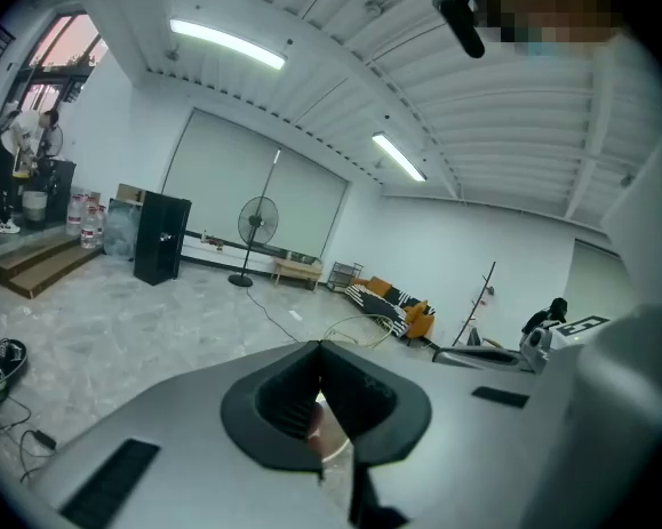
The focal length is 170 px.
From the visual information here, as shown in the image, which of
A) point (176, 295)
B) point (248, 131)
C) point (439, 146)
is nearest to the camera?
point (176, 295)

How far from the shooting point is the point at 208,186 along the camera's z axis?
8.008ft

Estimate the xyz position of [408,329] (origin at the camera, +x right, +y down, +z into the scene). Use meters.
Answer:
(1.255, 1.048, 2.599)

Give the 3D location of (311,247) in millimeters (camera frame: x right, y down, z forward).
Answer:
(-453, -403, 4002)

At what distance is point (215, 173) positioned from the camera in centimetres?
243.2

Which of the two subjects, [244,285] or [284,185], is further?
[284,185]

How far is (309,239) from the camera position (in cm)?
389.5

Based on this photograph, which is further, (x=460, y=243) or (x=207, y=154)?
(x=460, y=243)

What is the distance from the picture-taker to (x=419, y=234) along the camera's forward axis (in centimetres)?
349.1

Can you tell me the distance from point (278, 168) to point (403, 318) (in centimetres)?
358.8

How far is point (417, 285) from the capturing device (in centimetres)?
332.6

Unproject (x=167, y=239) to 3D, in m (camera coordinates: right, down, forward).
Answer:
(-1.958, -0.292, 1.560)

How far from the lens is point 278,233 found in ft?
11.351

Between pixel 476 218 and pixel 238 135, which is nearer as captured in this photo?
pixel 238 135

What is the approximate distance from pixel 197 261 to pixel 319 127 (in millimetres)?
3217

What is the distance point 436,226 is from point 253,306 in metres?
3.618

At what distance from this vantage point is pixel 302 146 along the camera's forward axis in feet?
9.669

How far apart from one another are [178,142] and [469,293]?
557.0 centimetres

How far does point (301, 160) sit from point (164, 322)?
354.4 centimetres

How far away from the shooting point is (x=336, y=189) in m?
3.876

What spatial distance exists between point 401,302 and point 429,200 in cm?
227.4

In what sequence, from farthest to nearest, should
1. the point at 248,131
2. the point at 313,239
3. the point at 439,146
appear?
the point at 313,239, the point at 248,131, the point at 439,146

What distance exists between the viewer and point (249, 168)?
273.4 centimetres
